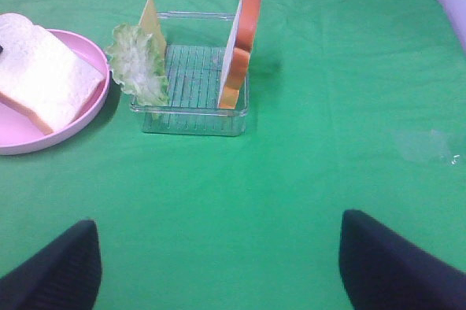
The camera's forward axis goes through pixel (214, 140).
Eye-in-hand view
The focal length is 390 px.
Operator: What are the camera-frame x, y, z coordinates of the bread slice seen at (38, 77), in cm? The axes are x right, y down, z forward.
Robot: (-20.7, -7.3, 46.6)
